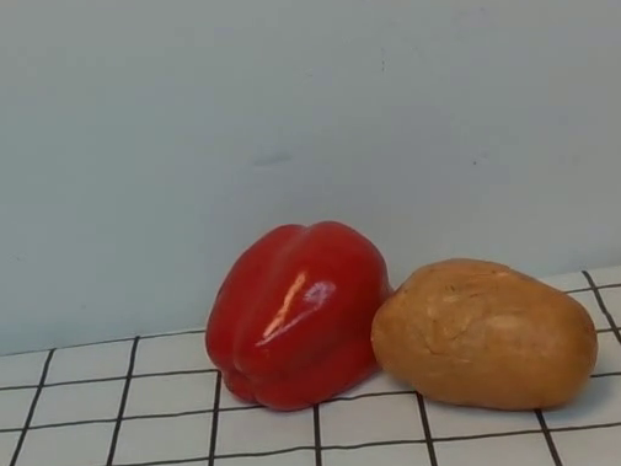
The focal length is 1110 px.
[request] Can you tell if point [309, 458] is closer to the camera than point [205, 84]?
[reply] yes
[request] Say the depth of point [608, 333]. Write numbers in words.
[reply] fifty-five centimetres
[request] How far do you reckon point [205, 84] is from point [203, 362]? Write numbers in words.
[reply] fourteen centimetres
